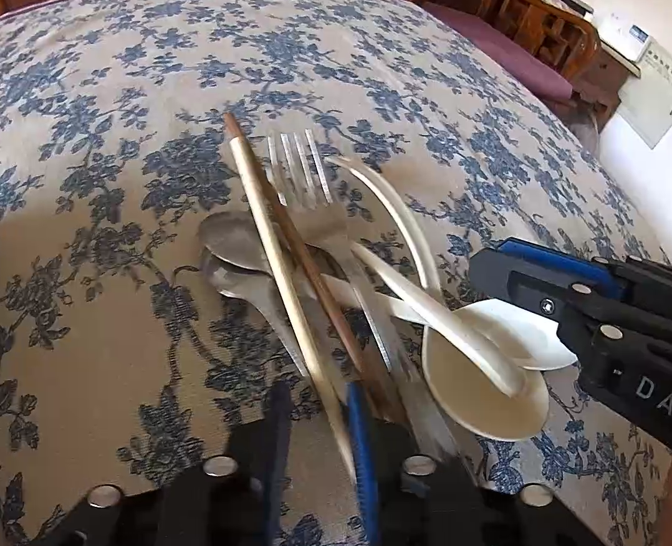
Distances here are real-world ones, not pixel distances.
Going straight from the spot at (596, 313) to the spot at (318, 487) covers four inches.
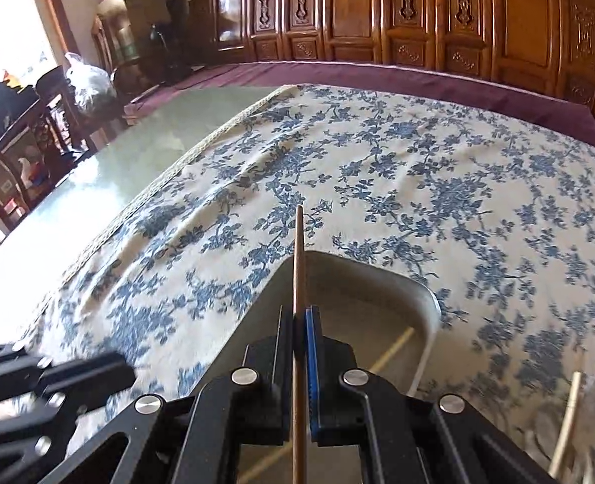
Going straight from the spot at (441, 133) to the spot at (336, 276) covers thirteen inches.
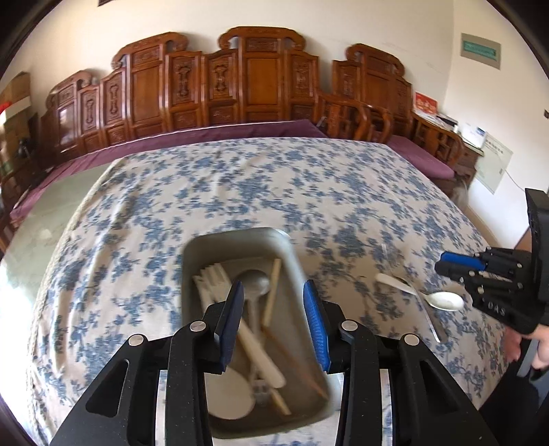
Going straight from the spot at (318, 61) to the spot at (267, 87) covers fifteen inches.
